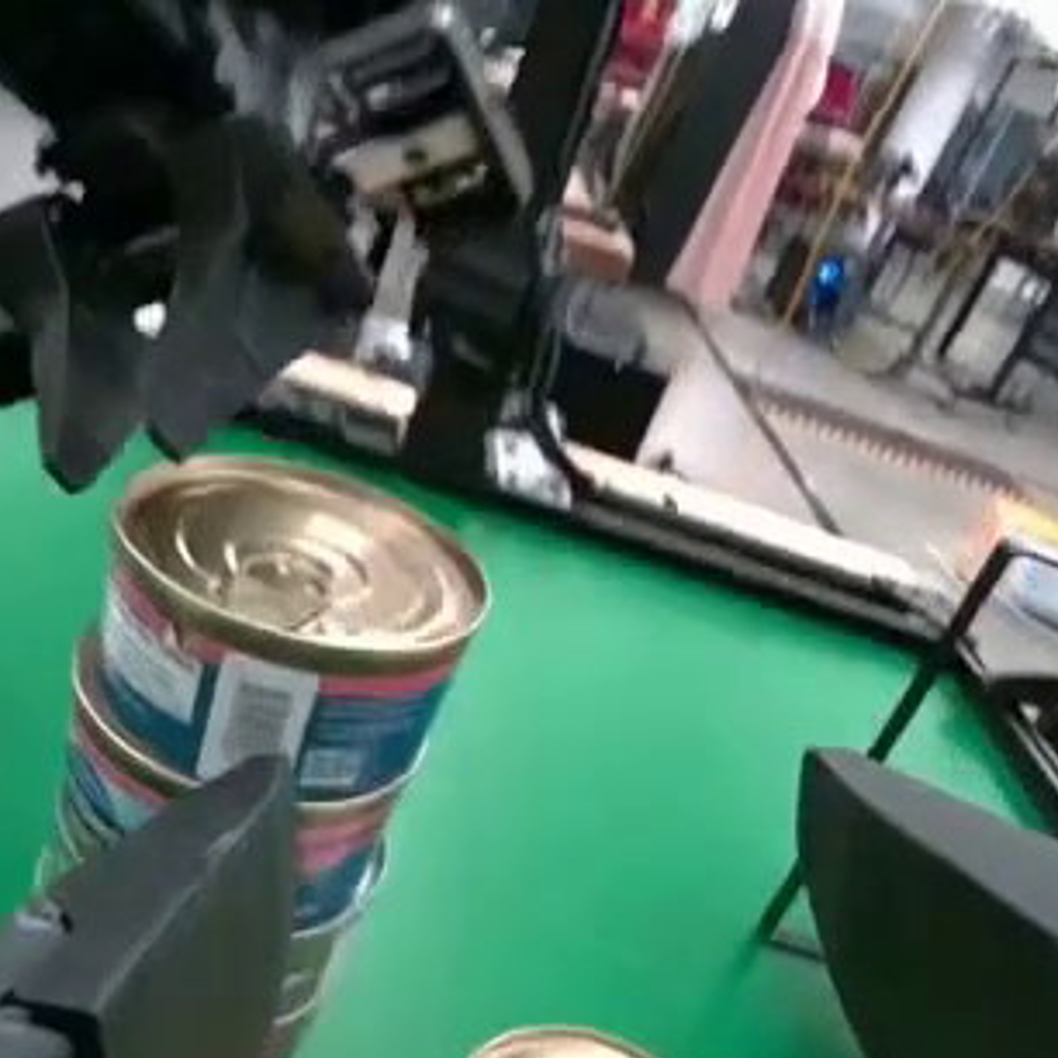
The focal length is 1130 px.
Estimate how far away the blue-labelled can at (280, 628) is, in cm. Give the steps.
Physical span ≈ 7.5 cm
Endpoints: (107, 596), (457, 662)
Span in the image = √((457 − 107)² + (662 − 596)²) = 356 px
Depth = focal length × physical span / span in the image = 1130 × 7.5 / 356 = 23.8 cm
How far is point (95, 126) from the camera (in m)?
0.286
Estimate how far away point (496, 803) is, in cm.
46.5
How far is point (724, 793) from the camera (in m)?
0.530
